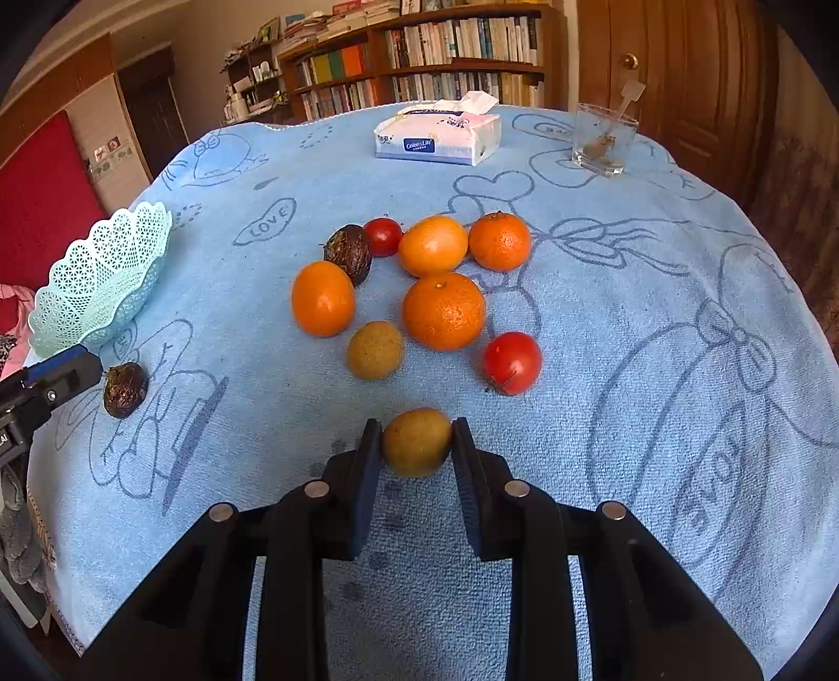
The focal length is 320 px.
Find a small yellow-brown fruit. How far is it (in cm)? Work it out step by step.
Position in the image: (416, 443)
Edge pixels: (417, 408), (417, 478)
Apparent size = 478 - 408 = 70 px
Physical size ~ 2.6 cm
Depth = focal length * physical size / apparent size = 320 * 2.6 / 70 = 11.9 cm
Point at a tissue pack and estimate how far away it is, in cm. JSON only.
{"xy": [438, 139], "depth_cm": 28.4}
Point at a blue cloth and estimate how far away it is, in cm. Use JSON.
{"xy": [629, 314], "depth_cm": 15.7}
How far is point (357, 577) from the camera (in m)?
0.09
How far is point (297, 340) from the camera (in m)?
0.18
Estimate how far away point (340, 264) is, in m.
0.18
